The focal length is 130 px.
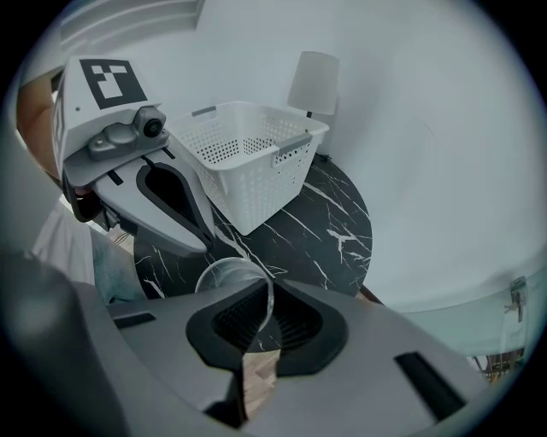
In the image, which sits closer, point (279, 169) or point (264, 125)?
point (279, 169)

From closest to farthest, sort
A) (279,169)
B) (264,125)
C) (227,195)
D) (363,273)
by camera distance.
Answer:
(227,195)
(279,169)
(363,273)
(264,125)

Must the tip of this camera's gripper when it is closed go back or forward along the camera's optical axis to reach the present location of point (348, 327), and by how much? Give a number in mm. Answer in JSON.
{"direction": "back", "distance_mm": 66}

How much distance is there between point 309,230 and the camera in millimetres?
335

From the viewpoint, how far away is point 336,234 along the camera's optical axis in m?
0.33

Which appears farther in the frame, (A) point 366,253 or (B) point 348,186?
(B) point 348,186

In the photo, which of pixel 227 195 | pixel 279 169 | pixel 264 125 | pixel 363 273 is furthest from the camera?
pixel 264 125

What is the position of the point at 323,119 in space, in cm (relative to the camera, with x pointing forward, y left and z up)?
(43.0, -19.7, 39.7)

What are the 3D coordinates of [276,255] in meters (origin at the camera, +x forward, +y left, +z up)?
(0.293, -0.004, -0.090)

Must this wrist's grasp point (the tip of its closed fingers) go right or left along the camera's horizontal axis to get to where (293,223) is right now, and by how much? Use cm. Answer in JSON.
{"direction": "right", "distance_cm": 5.8}

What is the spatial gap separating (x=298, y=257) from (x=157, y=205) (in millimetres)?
280

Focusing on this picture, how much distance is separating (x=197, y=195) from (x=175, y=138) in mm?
166

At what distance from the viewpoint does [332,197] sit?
1.337 feet

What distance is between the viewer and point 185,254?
0.312 feet

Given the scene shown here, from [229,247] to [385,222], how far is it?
0.62 metres

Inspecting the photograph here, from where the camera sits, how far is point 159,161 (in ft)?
0.30

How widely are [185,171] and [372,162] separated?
563 mm

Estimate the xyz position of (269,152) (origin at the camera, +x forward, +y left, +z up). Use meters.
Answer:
(0.147, 0.006, 0.079)

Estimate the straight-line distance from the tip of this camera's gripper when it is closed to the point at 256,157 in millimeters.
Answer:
126

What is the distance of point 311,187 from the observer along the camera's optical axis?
0.43 m

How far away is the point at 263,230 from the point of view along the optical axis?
0.33 metres

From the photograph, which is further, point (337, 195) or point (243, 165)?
point (337, 195)

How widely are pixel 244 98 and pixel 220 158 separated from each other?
540 millimetres

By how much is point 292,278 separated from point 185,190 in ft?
0.85

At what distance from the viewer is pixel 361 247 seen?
1.031 ft

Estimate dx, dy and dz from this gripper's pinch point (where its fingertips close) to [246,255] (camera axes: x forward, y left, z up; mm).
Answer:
(182, 58, -37)

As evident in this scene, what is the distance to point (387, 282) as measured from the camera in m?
0.59
